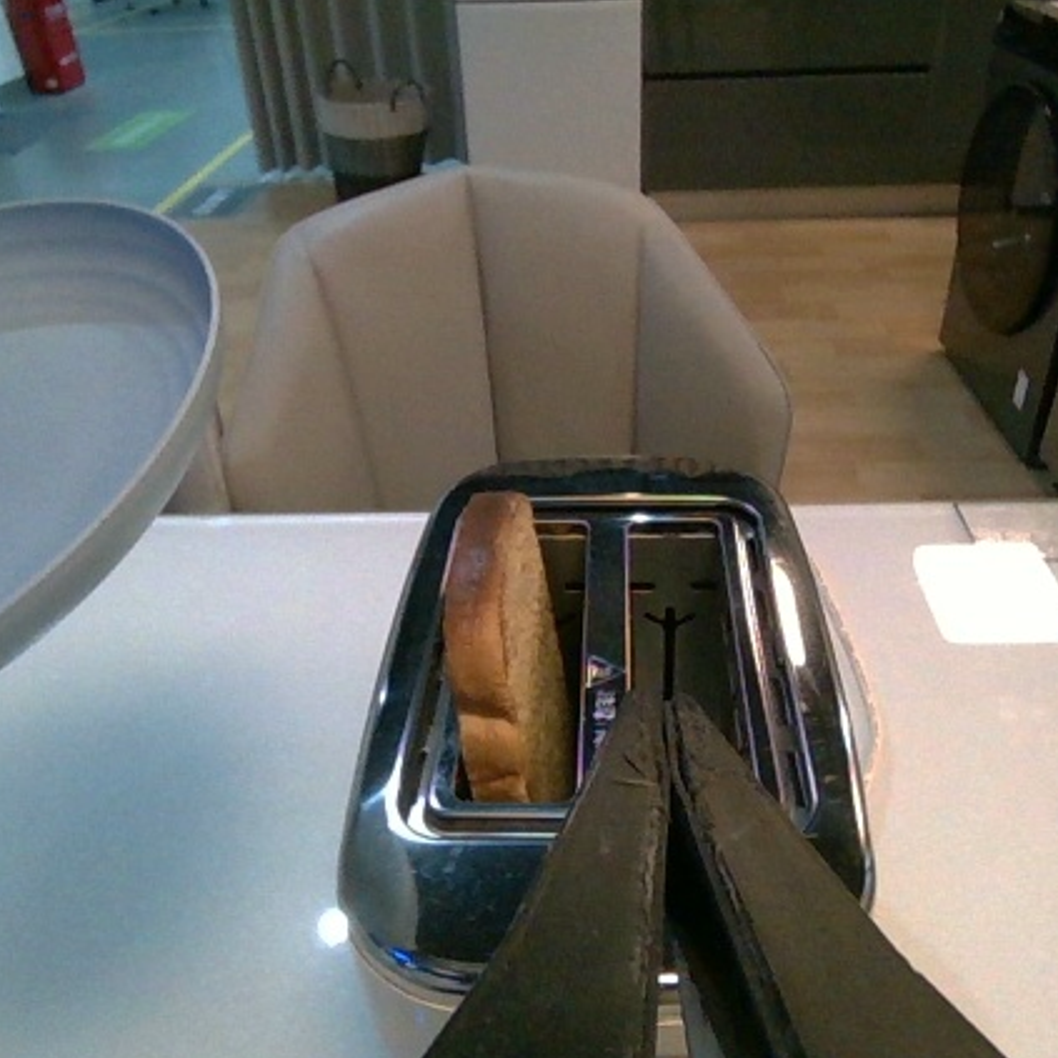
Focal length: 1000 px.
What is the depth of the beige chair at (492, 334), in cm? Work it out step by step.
Real size ~ 43.5 cm
Edges: (244, 354), (741, 316)
Size in the image = sqrt((741 - 244)**2 + (354 - 316)**2) = 498 px
Distance = focal length * real size / size in the image = 1000 * 43.5 / 498 = 87.3 cm
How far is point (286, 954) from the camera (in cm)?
46.2
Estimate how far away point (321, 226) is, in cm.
87.5
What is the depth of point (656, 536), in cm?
40.5
